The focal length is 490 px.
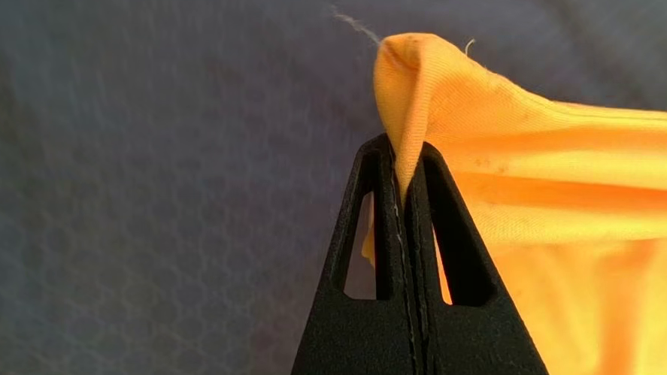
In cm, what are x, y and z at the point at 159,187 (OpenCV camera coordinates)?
(-4.9, 0.0, 13.8)

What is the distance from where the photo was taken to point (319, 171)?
0.15m

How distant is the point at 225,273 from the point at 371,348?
77 mm

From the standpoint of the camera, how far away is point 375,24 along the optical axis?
16.3 cm

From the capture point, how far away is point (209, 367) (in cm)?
14.3

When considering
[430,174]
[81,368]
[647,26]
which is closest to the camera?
[430,174]

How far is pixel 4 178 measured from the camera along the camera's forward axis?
129mm

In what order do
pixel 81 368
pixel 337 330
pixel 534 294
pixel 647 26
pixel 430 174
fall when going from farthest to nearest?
pixel 647 26 > pixel 534 294 > pixel 81 368 > pixel 430 174 > pixel 337 330

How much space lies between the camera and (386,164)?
110mm

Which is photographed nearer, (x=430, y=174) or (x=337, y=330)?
(x=337, y=330)

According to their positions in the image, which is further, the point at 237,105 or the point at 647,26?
the point at 647,26

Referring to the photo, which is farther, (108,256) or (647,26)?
(647,26)

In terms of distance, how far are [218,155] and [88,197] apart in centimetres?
3.6

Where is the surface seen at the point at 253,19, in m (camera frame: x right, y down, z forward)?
(-0.025, -0.052, 0.149)

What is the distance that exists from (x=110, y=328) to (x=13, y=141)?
5.5 centimetres

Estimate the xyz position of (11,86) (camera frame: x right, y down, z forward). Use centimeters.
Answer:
(-8.5, -2.7, 13.0)

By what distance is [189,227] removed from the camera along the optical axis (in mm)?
141

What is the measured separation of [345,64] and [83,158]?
82 mm

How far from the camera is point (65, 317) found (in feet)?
0.43

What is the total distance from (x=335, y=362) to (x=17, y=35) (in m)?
0.12

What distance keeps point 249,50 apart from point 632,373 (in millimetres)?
177

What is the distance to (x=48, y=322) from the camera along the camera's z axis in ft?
0.43

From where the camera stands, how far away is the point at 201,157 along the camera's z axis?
0.466 feet
